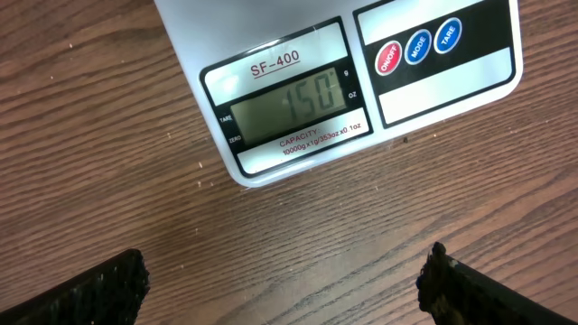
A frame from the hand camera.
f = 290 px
Q1. Can I get the width of the display at 275,112?
Options: 0.020 meters | 0.053 meters | 0.032 meters
A1. 0.020 meters

Q2. I'd like the real length of the display at 275,112, please.
Options: 0.051 meters | 0.072 meters | 0.037 meters
A2. 0.051 meters

Q3. So how far away from us is the display at 275,112 in this picture?
Options: 0.139 meters | 0.297 meters
A3. 0.139 meters

Q4. Guess how far the scale at 321,76 is from the lens.
Options: 0.265 meters | 0.135 meters
A4. 0.135 meters

